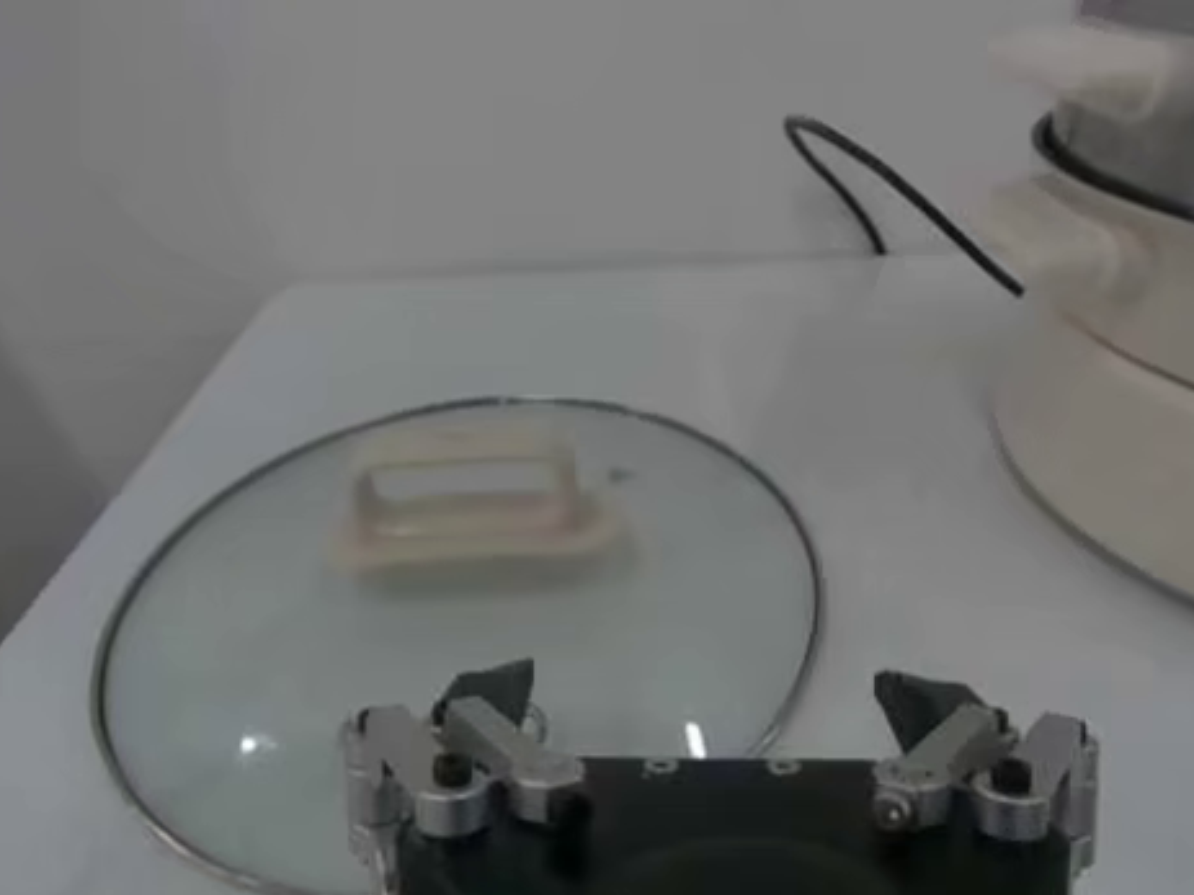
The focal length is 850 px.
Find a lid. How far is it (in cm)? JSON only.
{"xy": [488, 532], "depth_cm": 32.9}
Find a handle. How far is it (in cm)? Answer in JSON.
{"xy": [1135, 73], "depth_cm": 26.2}
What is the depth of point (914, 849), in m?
0.146
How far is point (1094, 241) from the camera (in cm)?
29.9
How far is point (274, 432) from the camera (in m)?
0.451
